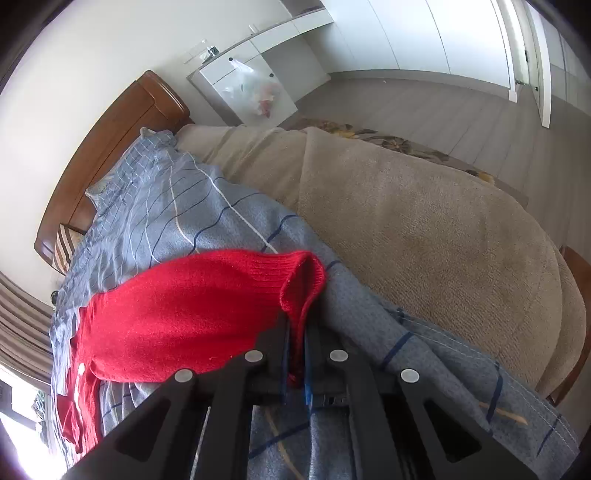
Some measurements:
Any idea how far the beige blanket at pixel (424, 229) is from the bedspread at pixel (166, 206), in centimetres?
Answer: 26.0 cm.
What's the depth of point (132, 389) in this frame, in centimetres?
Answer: 14.8 cm.
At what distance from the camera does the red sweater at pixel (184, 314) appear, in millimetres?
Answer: 128 mm.
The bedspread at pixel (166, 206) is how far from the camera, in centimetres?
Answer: 23.2 cm.
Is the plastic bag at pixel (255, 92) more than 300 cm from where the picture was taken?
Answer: No.
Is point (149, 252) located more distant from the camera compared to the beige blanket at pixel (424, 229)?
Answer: Yes.
